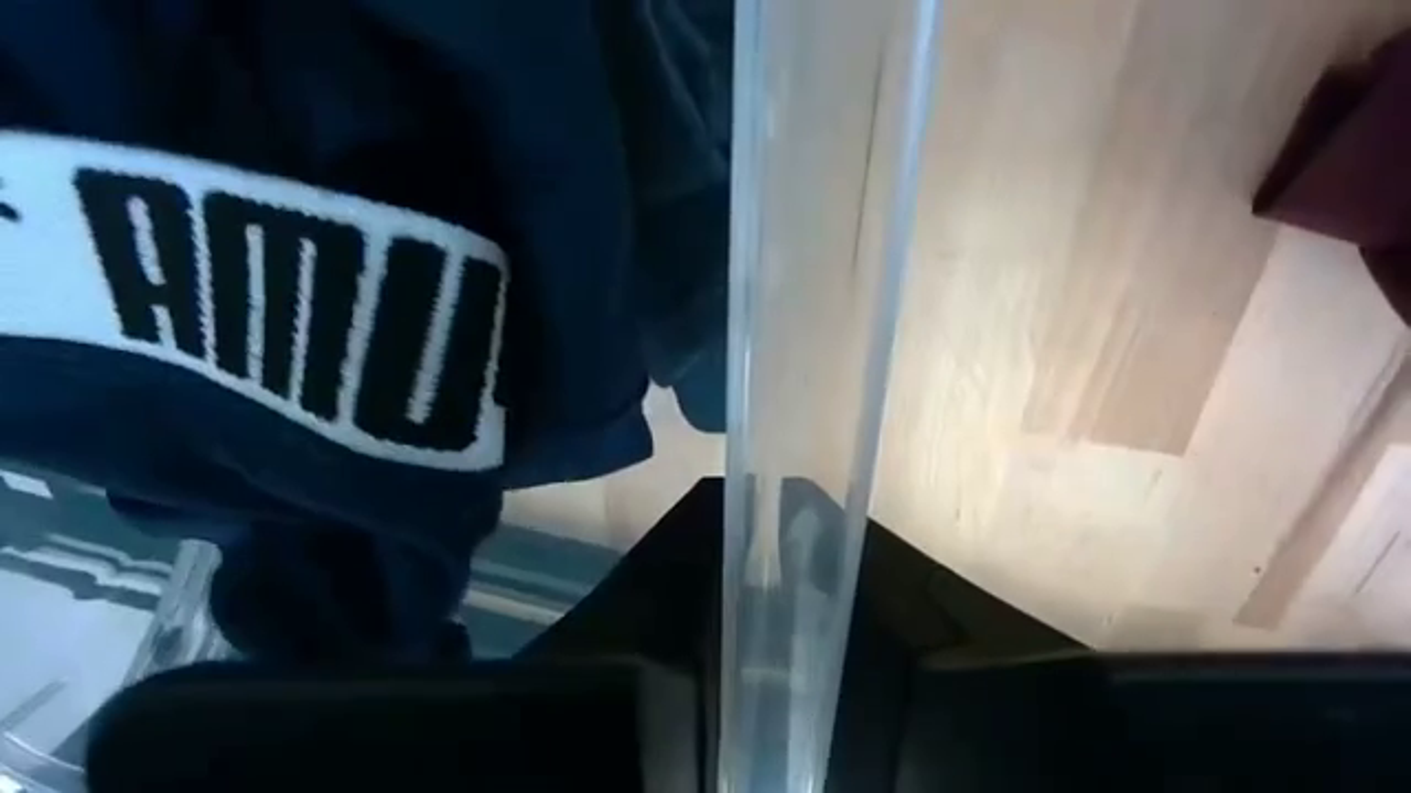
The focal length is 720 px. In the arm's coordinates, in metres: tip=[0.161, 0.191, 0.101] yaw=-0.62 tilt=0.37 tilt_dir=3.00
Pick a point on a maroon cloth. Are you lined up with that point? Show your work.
Maroon cloth: at (1334, 190)
Spot straight below the gripper: (870, 273)
Offset right in the image ≈ 0.099 m
Offset up in the image ≈ 0.032 m
Image right, in the arm's axes = (cos(yaw), sin(yaw)) = (cos(-0.62), sin(-0.62)) = (0.814, -0.581)
Image up, in the arm's axes = (-sin(yaw), cos(yaw)) = (0.581, 0.814)
Move = offset right × image right + offset up × image up = 0.099 × (0.814, -0.581) + 0.032 × (0.581, 0.814) = (0.099, -0.031) m
New position = tip + move = (0.161, 0.191) + (0.099, -0.031) = (0.260, 0.160) m
Length of the move = √(0.099² + (-0.031)²) = 0.104 m
Lined up (within 0.02 m)? 0.104 ≥ 0.02, so no
